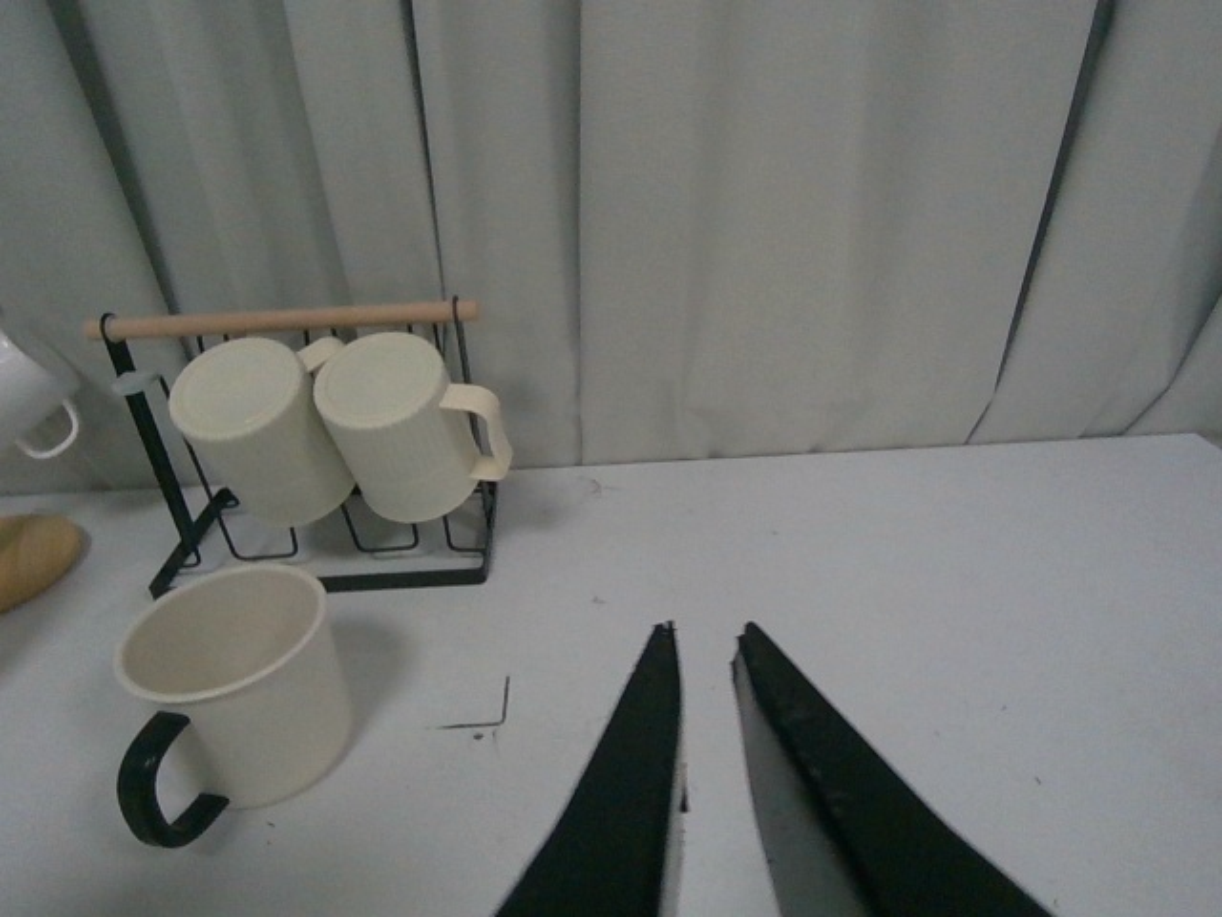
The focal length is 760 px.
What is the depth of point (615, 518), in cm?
60.3
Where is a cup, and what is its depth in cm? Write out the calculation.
Position in the image: (231, 654)
Edge pixels: (196, 582), (246, 806)
Span in pixels = √((246 − 196)² + (806 − 582)²) = 230 px
True span ≈ 11.5 cm
Depth = focal length × true span / span in pixels = 760 × 11.5 / 230 = 38.0 cm
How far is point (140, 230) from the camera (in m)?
0.532
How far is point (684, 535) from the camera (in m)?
0.581
